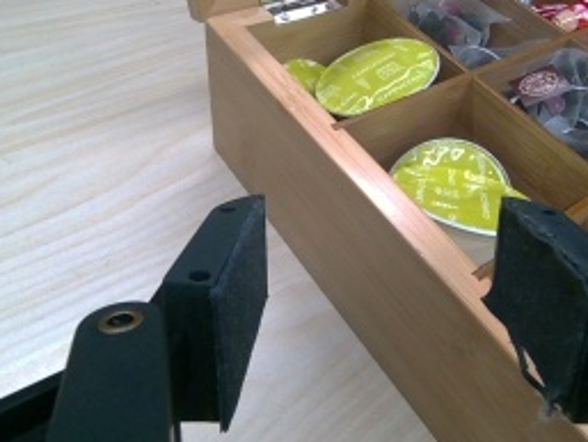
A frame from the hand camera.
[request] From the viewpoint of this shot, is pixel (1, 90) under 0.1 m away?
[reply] No.
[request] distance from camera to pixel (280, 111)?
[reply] I'd say 18.1 cm.
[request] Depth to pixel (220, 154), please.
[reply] Around 26.1 cm.
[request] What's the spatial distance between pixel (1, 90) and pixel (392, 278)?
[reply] 24.3 cm
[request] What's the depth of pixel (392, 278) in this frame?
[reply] Roughly 16.0 cm from the viewpoint.
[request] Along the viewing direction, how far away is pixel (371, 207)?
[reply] 15.3 cm from the camera.
